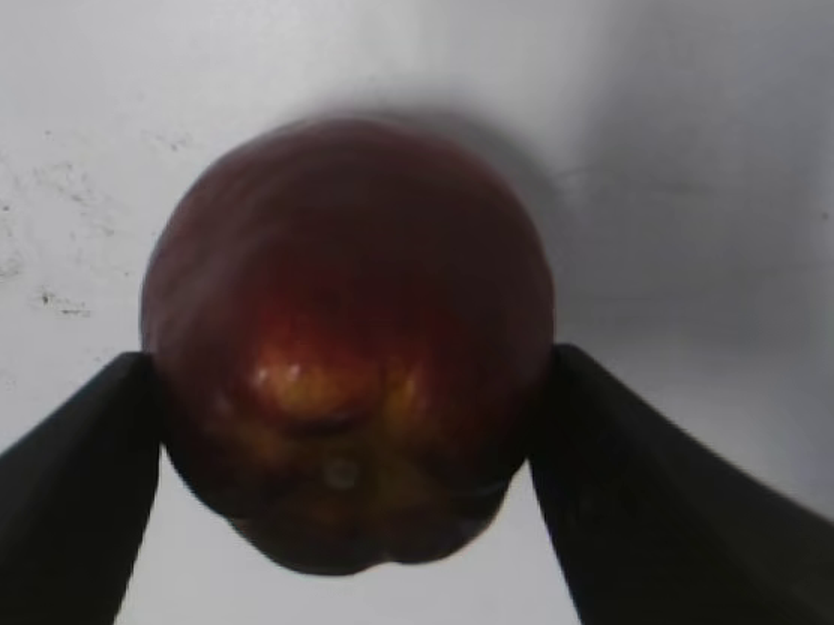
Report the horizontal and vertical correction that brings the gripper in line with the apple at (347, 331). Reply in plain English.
Shift 0.001m to the left and 0.025m up.
